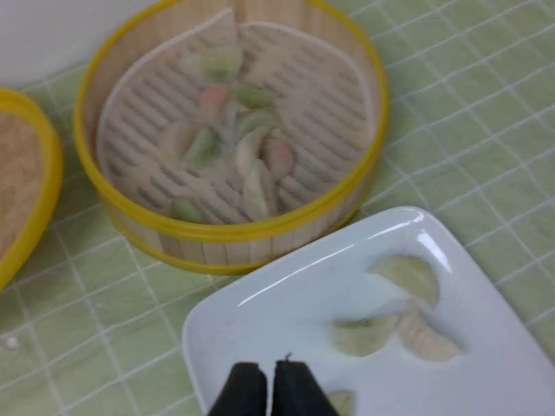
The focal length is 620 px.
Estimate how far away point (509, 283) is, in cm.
50.0
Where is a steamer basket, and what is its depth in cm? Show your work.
Pixel: (217, 249)
Edges: (74, 137), (383, 137)
Apparent size = 383 - 74 = 309 px
True size ≈ 24.5 cm
Depth = focal length * true size / apparent size = 620 * 24.5 / 309 = 49.2 cm
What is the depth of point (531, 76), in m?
0.597
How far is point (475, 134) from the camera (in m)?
0.567
